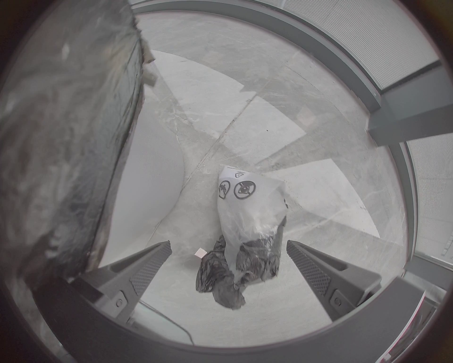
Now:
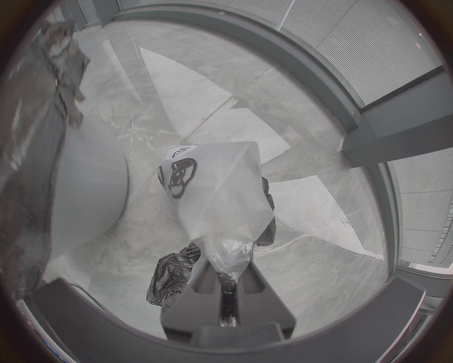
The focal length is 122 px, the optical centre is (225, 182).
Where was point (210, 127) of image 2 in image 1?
[255, 109]
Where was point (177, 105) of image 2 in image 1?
[217, 88]
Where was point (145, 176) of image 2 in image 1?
[194, 160]
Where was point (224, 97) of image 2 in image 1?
[262, 79]
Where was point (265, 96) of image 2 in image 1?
[298, 78]
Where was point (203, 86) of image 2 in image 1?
[240, 70]
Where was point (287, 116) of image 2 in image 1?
[320, 97]
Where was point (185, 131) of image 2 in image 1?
[231, 113]
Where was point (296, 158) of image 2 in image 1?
[333, 137]
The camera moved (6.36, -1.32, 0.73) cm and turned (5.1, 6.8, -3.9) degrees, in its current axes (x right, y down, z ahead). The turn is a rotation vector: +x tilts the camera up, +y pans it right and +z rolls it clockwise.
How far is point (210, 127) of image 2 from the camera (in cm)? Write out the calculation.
Match in image 1: (255, 109)
Lens distortion: too large to triangulate
Depth by eye ≈ 20.3 cm
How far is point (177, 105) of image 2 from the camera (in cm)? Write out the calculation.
Match in image 1: (217, 88)
Lens distortion: too large to triangulate
Depth by eye ≈ 19.9 cm
